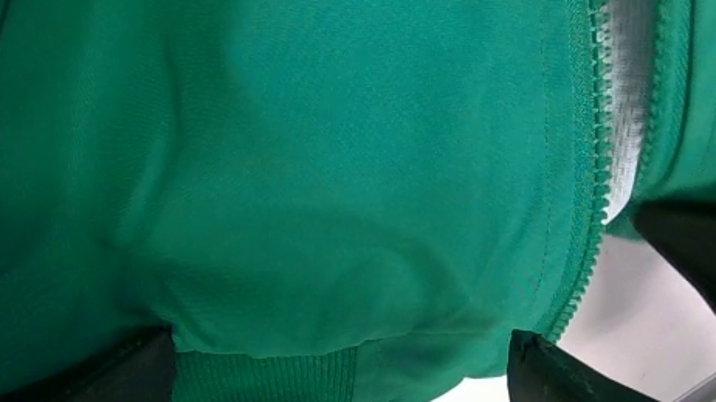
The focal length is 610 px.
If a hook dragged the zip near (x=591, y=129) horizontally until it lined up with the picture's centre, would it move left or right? Left.
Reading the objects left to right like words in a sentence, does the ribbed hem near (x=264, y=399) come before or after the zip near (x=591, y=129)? Before.
